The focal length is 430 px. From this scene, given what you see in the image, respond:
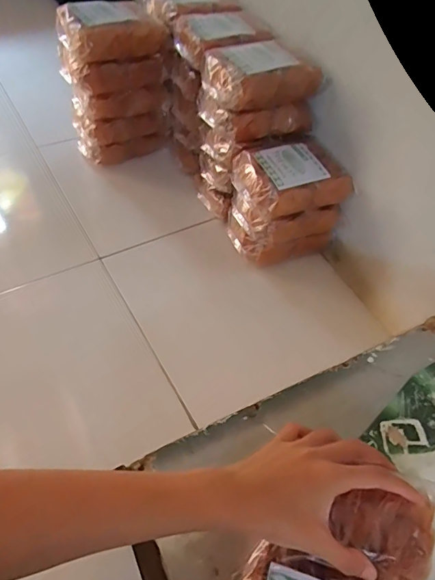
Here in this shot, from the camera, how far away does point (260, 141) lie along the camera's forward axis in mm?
761

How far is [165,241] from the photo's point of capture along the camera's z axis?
80.8 centimetres

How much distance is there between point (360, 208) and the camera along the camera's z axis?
751 millimetres

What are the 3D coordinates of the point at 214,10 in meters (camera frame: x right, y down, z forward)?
(-0.006, -0.557, 0.850)

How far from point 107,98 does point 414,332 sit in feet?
2.33

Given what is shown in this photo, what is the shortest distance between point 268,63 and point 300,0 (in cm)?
62.4

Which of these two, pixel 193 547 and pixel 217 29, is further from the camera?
pixel 217 29

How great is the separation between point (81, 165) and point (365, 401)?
918 mm

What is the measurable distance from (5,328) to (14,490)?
53.5 centimetres

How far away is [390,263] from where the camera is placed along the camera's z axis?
0.71 meters

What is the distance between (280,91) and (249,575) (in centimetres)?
65.2

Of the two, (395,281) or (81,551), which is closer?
(81,551)

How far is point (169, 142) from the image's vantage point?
3.295 ft

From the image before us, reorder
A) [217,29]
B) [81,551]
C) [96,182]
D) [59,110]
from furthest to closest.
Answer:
[59,110] → [96,182] → [217,29] → [81,551]

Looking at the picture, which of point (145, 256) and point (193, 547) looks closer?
point (193, 547)

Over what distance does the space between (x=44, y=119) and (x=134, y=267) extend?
3.527 ft

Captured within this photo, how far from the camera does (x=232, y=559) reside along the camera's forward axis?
35.9 centimetres

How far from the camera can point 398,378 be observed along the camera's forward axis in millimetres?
462

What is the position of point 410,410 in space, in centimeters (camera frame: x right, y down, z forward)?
(20.0, 12.5, 44.1)

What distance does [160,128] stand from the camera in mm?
962

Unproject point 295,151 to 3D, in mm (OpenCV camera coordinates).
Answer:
(134, -239, 736)

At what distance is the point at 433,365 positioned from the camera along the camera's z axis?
1.553 feet

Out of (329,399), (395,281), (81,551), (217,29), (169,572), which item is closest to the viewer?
(81,551)
